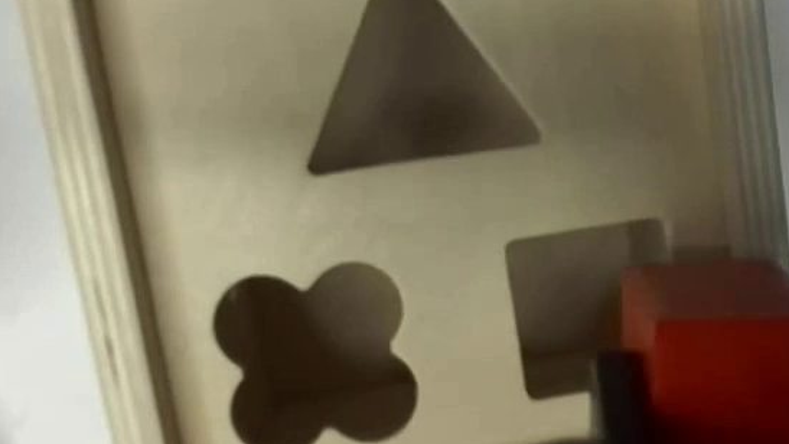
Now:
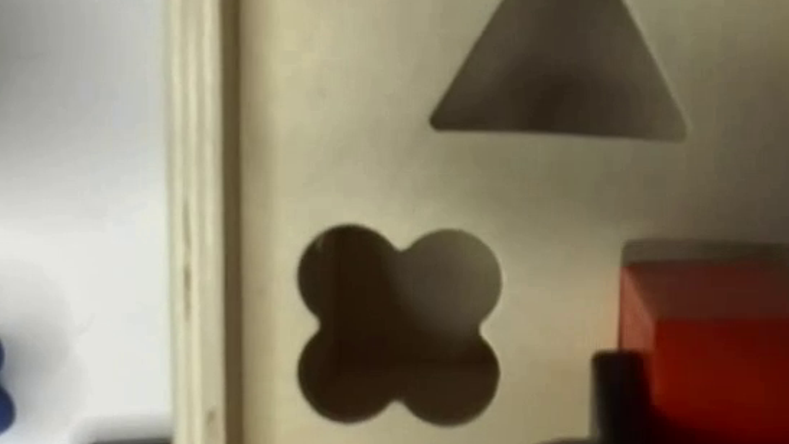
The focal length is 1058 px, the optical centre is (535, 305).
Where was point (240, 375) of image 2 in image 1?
[177, 429]
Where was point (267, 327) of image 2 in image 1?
[194, 382]
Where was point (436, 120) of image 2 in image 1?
[313, 166]
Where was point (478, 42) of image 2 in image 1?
[336, 87]
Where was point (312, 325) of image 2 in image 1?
[236, 373]
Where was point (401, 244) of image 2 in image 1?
[304, 284]
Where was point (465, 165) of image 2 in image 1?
[347, 201]
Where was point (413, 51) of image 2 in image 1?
[278, 106]
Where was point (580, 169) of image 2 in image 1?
[451, 184]
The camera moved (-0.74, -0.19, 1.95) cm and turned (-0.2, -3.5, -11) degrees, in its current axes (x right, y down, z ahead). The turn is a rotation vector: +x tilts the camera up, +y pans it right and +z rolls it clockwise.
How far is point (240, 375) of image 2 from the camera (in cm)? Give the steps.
Match in image 1: (177, 429)
Lens distortion: small
With the camera's turn undone = (177, 429) rotated by (0.2, 3.5, 11) degrees = (231, 360)
Parallax in y = 360 − 375 = -15 px
Pixels from centre = 360 − 305 = 55 px
Depth = (focal length × move down − pixels from centre × move ahead) / parallax = (1058 × (-0.19) − 55 × 1.95) / (-15) = (-201.02 − 107.25) / (-15) = -308.27 / (-15) = 20.6 cm
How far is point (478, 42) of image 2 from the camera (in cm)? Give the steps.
Match in image 1: (336, 87)
Lens distortion: small
With the camera's turn undone = (336, 87) rotated by (0.2, 3.5, 11) degrees = (447, 57)
Parallax in x = 447 − 478 = -31 px
Pixels from centre = 447 − 535 = -88 px
Depth = (focal length × move right − pixels from centre × move ahead) / parallax = (1058 × (-0.74) − (-88) × 1.95) / (-31) = (-782.92 − (-171.6)) / (-31) = -611.32 / (-31) = 19.7 cm
